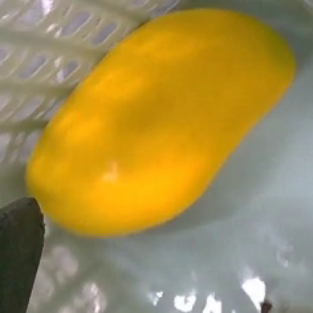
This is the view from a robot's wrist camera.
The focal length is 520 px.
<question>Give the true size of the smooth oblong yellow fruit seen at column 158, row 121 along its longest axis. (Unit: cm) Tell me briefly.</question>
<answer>close to 11.1 cm</answer>
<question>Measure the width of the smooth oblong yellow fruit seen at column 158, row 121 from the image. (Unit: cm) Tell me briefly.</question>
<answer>Around 6.2 cm, I'd say.</answer>
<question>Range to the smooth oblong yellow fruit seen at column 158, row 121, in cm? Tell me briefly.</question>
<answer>That's 19.3 cm.</answer>
